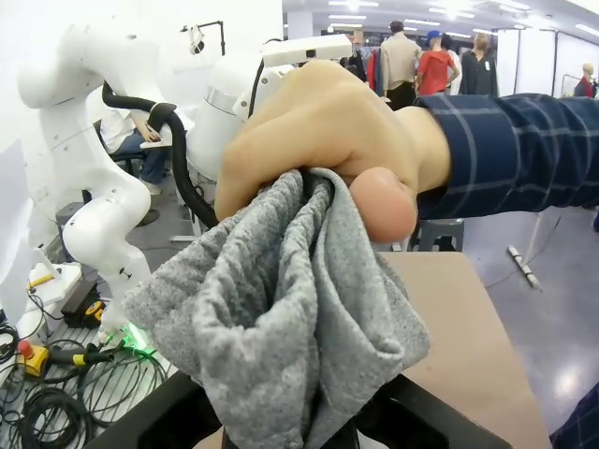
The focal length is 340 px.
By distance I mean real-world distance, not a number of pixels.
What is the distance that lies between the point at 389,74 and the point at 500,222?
206.3cm

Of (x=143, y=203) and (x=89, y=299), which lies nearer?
(x=143, y=203)

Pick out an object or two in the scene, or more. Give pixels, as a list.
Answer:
- blue checked sleeve [523,149]

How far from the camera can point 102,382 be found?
654 mm

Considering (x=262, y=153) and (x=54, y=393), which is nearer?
(x=262, y=153)

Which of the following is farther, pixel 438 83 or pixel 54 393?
pixel 438 83

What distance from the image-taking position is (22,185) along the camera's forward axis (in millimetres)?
846

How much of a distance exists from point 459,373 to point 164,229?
107.42 inches

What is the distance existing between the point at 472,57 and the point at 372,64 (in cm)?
131.4

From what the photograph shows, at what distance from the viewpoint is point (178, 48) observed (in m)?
3.162

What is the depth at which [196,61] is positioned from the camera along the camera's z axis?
326.4 cm

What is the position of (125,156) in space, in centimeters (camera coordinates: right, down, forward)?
(-144.7, -66.6, 253.3)

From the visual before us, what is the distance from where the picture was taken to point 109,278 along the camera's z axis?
63.8 cm

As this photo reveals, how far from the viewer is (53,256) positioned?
229.3cm

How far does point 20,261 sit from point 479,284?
3.782ft

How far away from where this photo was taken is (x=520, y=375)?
0.486 metres

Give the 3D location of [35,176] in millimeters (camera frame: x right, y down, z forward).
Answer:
(-2132, -487, 2124)

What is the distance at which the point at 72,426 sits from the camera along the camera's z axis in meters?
0.527
